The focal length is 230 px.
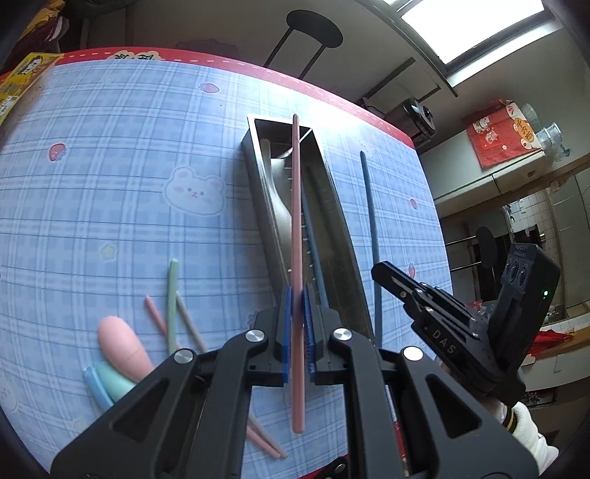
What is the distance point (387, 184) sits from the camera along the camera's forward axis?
410mm

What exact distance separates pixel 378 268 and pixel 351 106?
406 mm

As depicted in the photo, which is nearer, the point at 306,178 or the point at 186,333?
the point at 186,333

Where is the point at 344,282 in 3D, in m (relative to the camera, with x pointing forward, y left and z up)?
(0.259, -0.059, -0.054)

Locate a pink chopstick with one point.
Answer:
(295, 220)

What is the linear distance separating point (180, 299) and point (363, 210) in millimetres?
283

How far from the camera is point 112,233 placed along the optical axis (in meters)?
0.161

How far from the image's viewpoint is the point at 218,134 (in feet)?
0.814

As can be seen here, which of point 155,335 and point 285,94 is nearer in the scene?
point 155,335

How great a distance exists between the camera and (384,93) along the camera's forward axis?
1185 mm

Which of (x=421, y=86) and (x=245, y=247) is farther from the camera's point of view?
(x=421, y=86)

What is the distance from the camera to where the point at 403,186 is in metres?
0.445

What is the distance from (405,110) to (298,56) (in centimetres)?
64.5

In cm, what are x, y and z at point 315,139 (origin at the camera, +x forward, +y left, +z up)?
(27.3, -2.7, 12.5)

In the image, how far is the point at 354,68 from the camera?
3.273ft

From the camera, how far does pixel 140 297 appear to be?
0.534ft

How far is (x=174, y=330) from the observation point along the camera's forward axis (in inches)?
6.69

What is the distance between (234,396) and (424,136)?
1391 mm
